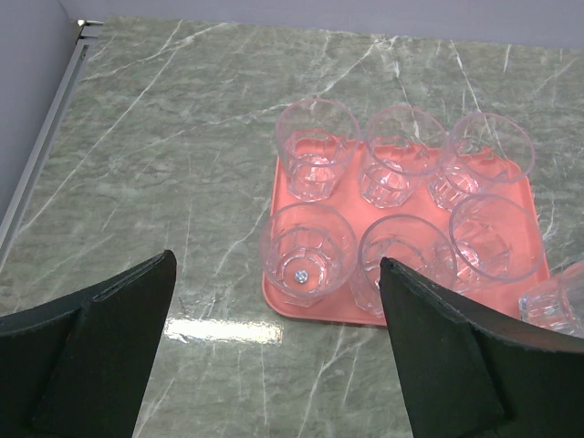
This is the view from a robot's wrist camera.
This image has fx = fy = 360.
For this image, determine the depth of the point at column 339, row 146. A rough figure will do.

43 centimeters.

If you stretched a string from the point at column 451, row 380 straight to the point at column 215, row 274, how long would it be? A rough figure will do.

32 centimeters.

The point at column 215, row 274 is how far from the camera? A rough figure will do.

38 centimeters.

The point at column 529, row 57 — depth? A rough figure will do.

54 centimeters.

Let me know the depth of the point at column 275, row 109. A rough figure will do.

48 centimeters.

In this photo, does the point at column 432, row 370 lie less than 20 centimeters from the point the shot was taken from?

Yes.

